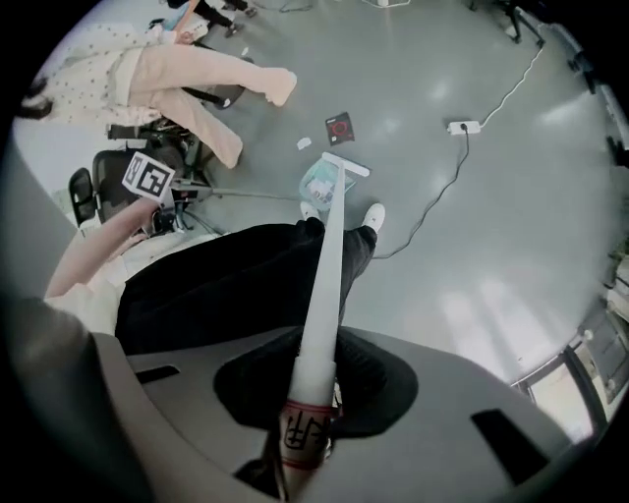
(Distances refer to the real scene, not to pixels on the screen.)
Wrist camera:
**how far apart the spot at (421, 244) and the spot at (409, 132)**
24.8 inches

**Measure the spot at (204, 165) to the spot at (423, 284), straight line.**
88.2 inches

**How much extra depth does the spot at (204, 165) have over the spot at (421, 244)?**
19.2 inches

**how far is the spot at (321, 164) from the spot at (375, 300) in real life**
38.0 inches

